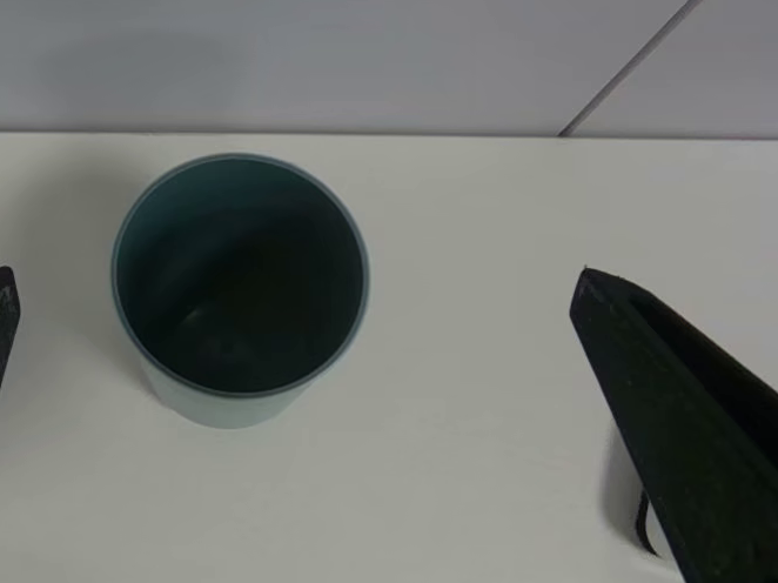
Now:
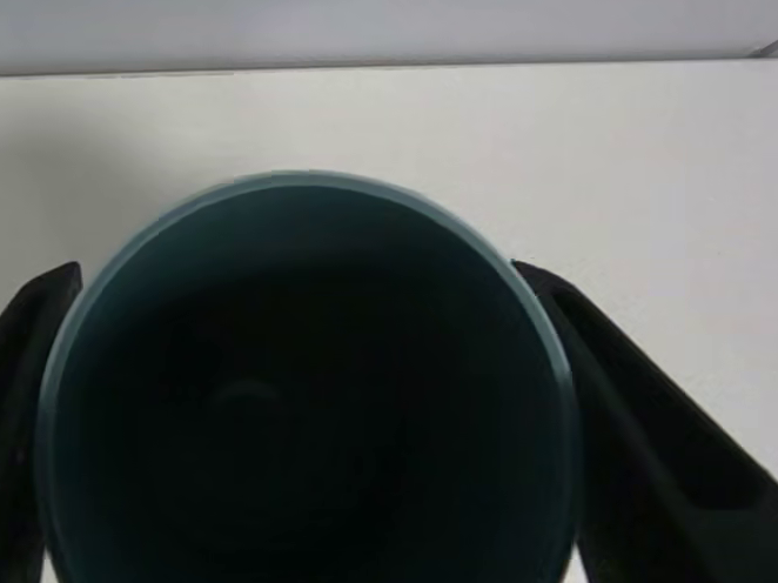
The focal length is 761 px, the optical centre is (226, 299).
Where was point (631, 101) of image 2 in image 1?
[477, 160]
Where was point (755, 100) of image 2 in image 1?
[557, 162]
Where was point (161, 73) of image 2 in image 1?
[174, 133]
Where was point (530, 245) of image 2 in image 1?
[409, 246]
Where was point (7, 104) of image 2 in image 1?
[75, 148]
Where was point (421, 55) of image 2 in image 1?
[340, 127]
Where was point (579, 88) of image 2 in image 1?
[443, 151]
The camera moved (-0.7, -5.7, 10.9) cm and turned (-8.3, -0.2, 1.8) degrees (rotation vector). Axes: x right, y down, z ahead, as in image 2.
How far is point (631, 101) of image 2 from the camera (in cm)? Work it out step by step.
In image 1: (477, 160)
Lens distortion: small
Corrected for the turn = (477, 160) rotated by (8.3, 0.2, -1.8) degrees = (483, 34)
Disparity in x = 483 - 631 = -148 px
Pixels from centre = 483 - 226 = 257 px
Depth = (focal length * move right - pixels from centre * move ahead) / disparity = (761 * (-0.7) - 257 * 10.9) / (-148) = (-532.7 - 2801.3) / (-148) = -3334 / (-148) = 22.5 cm
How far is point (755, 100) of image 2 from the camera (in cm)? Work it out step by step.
In image 1: (557, 162)
Lens distortion: small
Corrected for the turn = (557, 162) rotated by (8.3, 0.2, -1.8) degrees = (567, 33)
Disparity in x = 567 - 755 = -188 px
Pixels from centre = 567 - 226 = 341 px
Depth = (focal length * move right - pixels from centre * move ahead) / disparity = (761 * (-0.7) - 341 * 10.9) / (-188) = (-532.7 - 3716.9) / (-188) = -4249.6 / (-188) = 22.6 cm
